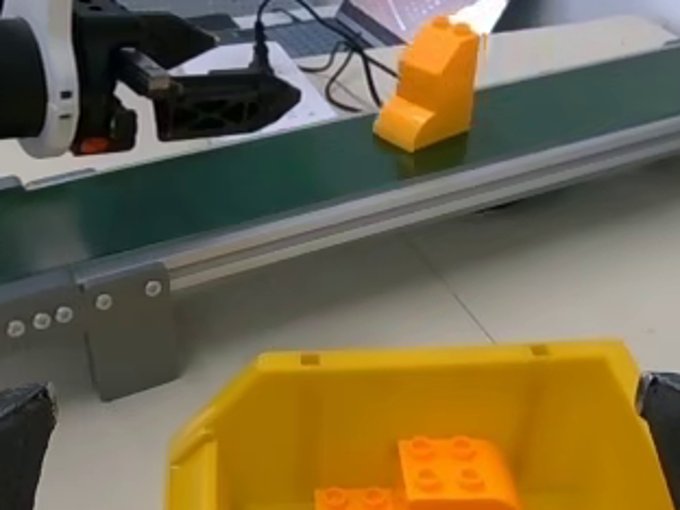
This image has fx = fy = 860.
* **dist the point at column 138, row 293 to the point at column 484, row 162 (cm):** 21.2
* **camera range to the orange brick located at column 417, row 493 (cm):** 32.4
